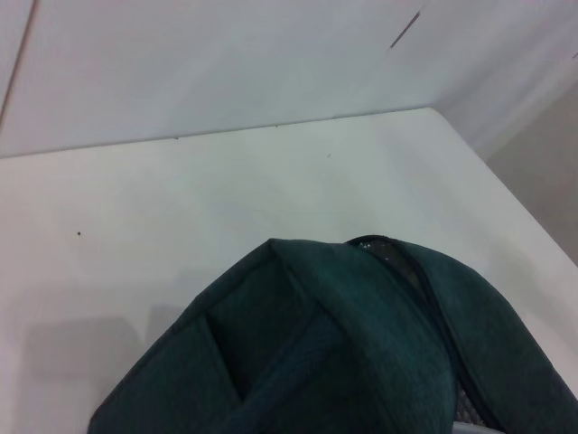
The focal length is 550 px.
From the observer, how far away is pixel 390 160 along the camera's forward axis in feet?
2.11

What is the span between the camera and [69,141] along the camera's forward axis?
389mm

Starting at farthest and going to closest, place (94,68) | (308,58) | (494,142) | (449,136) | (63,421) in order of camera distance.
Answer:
1. (494,142)
2. (449,136)
3. (308,58)
4. (94,68)
5. (63,421)

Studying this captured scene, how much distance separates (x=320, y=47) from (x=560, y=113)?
39.45 inches

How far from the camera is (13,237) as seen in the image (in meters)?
0.33

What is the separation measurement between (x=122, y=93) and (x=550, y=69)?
870 mm

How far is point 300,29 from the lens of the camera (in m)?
0.43

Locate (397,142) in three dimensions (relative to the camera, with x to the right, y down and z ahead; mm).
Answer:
(141, -95, 680)

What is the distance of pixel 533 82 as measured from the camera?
1.00 meters

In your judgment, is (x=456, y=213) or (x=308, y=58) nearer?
(x=308, y=58)

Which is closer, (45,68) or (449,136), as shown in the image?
(45,68)

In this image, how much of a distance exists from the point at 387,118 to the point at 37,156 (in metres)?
0.45

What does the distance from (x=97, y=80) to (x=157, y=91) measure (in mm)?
53

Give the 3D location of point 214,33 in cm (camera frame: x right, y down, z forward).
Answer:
(-4.7, -12.7, 37.5)

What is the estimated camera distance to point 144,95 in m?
0.39

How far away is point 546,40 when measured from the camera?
0.83 meters

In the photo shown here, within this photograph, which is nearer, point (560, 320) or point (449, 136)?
point (560, 320)

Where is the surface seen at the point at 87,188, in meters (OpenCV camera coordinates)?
(-0.136, -0.022, 0.384)

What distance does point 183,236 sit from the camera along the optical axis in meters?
0.41

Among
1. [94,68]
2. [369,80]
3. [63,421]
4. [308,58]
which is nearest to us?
[63,421]

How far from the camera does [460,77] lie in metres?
0.75

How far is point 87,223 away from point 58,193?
28 mm

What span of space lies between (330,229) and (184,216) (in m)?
0.15
